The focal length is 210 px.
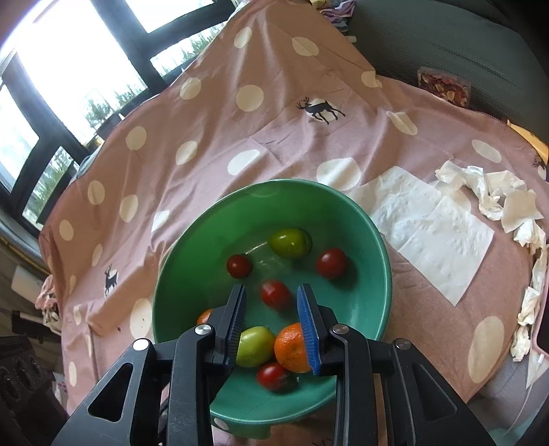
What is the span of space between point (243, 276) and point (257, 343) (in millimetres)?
87

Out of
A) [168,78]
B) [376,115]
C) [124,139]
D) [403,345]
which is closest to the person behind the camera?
[403,345]

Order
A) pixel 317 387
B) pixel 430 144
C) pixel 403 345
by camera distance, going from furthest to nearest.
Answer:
pixel 430 144, pixel 317 387, pixel 403 345

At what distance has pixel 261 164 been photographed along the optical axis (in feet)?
1.096

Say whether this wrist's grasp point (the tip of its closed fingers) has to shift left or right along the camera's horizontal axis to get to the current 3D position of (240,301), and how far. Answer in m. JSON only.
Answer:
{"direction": "left", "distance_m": 0.018}

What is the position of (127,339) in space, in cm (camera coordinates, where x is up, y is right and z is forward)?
(-17.7, -24.8, 26.3)

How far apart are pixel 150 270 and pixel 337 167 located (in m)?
0.323

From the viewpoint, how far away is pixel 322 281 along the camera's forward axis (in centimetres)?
20.4

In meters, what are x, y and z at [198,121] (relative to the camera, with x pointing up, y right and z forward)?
(0.278, -0.186, 0.441)

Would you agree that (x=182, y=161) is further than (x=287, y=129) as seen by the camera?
Yes

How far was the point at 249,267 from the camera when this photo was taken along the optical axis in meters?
0.234

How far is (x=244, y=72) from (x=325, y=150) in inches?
11.89

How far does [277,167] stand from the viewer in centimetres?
32.4

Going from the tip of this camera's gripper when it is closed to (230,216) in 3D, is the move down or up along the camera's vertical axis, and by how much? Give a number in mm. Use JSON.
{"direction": "up", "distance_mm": 57}

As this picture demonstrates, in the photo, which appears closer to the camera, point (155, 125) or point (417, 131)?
point (417, 131)

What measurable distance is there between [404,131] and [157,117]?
57.6 centimetres

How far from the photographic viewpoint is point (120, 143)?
1.405 ft

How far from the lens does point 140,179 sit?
441 mm

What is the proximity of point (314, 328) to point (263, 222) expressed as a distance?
16.6 cm

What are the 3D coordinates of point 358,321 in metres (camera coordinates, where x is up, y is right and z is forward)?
(-0.073, 0.071, 0.158)

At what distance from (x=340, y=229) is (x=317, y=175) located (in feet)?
0.417

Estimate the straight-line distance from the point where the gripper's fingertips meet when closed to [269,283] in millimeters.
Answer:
74

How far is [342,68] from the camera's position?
1.172 ft

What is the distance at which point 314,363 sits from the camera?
69mm

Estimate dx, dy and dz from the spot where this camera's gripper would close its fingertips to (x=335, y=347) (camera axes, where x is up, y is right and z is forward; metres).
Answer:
(-0.007, 0.023, -0.057)

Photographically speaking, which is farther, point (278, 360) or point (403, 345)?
point (278, 360)

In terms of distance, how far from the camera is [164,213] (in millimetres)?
362
